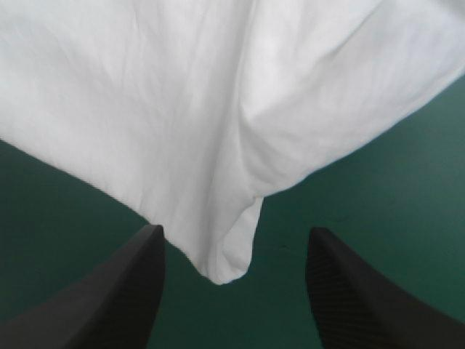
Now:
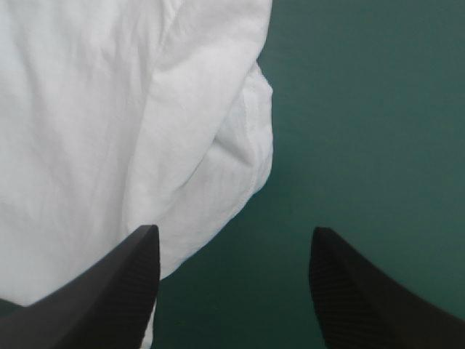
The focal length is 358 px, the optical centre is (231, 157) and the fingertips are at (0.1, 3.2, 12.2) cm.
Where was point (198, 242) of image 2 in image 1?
[342, 148]
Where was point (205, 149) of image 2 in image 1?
out of view
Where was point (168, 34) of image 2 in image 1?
out of view
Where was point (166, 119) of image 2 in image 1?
out of view
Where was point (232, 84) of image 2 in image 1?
out of view
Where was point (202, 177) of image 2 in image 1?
[376, 36]
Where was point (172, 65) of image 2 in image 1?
out of view
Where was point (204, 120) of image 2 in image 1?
out of view
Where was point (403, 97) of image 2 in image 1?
out of view
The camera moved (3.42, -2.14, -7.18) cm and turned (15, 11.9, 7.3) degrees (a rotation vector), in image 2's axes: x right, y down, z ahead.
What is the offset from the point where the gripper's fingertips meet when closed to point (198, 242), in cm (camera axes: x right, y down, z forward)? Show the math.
Match in image 1: (342, 148)
Lens distortion: small
With the camera's turn undone = (342, 148) rotated by (-15, -11.9, -7.3) degrees = (270, 233)
Parallax in x = 270 - 198 = 72 px
Pixels from centre = 270 - 231 = 39 px
Depth = (focal length * move right - pixels from centre * move ahead) / parallax = (358 * 3.42 - 39 * (-7.18)) / 72 = (1224.36 - (-280.02)) / 72 = 1504.38 / 72 = 20.9 cm
Right of the camera = (x - centre x) * depth / focal length = (198 - 231) * 20.9 / 358 = -1.9 cm
Down from the camera = (y - centre y) * depth / focal length = (242 - 157) * 20.9 / 358 = 5.0 cm
From the fingertips = (right, down, depth) - fingertips = (-1.9, 5.0, 20.9) - (0.1, 3.2, 12.2) = (-2.0, 1.8, 8.7) cm
Between the fingers? no
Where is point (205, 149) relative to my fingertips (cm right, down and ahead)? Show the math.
Match in image 1: out of view, so can't triangulate
Depth by eye ≈ 20.0 cm
Right of the camera = (x - centre x) * depth / focal length = (205 - 231) * 20.0 / 358 = -1.5 cm
Down from the camera = (y - centre y) * depth / focal length = (149 - 157) * 20.0 / 358 = -0.4 cm
From the fingertips = (right, down, depth) - fingertips = (-1.5, -0.4, 20.0) - (0.1, 3.2, 12.2) = (-1.6, -3.6, 7.8) cm
Between the fingers? no
